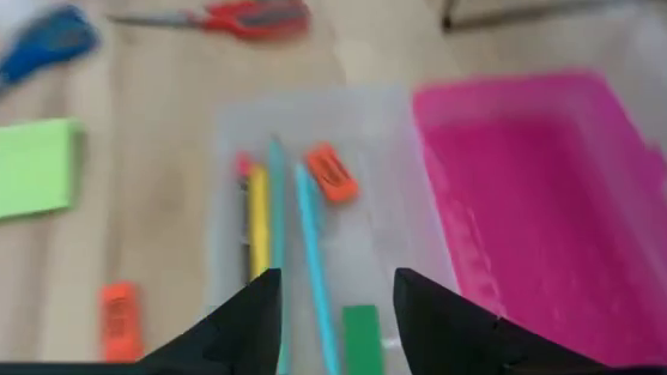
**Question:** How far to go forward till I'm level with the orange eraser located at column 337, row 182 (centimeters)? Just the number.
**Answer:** 16.0

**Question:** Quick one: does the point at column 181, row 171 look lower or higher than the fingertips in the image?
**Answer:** higher

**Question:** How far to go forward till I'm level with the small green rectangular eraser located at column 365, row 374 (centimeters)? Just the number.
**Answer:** 7.1

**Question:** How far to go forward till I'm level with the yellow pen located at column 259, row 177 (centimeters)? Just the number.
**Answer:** 16.7

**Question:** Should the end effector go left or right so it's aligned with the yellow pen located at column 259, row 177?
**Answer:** left

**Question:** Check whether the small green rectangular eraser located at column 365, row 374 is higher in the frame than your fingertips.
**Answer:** no

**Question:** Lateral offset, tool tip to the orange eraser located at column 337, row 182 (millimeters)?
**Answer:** 15 right

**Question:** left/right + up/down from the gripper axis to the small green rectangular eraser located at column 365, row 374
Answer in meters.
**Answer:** 0.025 right, 0.099 down

